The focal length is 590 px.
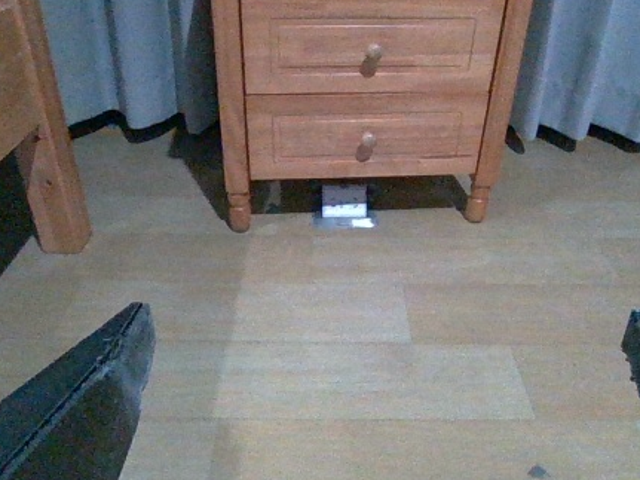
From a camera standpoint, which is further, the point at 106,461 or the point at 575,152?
the point at 575,152

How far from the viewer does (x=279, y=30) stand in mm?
823

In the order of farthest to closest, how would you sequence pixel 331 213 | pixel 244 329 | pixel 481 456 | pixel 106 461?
pixel 331 213 → pixel 244 329 → pixel 481 456 → pixel 106 461

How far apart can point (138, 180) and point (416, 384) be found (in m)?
0.692

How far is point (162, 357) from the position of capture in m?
0.787

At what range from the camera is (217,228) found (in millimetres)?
1039

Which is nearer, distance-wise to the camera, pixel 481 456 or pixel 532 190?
pixel 481 456

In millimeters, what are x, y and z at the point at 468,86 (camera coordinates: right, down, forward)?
(227, -234, 888)

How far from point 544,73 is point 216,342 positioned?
0.814m

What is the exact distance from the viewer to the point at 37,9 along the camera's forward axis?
767 millimetres

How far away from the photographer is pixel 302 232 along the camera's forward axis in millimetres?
1028

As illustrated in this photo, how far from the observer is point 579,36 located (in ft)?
3.675

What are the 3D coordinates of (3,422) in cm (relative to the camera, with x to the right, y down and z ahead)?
(-3.8, 2.2, 7.3)

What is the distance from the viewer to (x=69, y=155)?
886mm

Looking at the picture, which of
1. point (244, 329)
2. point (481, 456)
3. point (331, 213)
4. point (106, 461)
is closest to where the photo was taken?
point (106, 461)

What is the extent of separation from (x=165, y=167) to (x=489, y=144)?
2.100ft

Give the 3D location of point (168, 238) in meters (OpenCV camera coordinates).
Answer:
(-0.256, -0.004, 1.012)

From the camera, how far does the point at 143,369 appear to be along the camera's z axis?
99 millimetres

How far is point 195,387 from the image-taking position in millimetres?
746

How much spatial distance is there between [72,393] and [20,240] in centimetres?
102.9

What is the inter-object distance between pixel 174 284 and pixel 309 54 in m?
0.401

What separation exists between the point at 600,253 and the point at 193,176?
2.503 feet

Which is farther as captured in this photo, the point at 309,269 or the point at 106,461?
the point at 309,269
